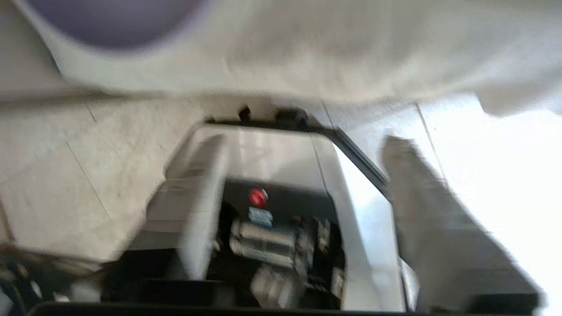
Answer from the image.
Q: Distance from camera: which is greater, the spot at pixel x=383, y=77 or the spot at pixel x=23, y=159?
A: the spot at pixel x=23, y=159
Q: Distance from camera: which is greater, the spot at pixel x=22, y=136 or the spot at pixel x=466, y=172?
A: the spot at pixel x=22, y=136
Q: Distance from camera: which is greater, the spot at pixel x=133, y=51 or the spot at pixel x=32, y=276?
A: the spot at pixel x=32, y=276
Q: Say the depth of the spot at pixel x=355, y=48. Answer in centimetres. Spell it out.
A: seventeen centimetres
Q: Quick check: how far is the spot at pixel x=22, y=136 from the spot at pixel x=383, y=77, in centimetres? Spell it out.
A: one hundred forty-five centimetres
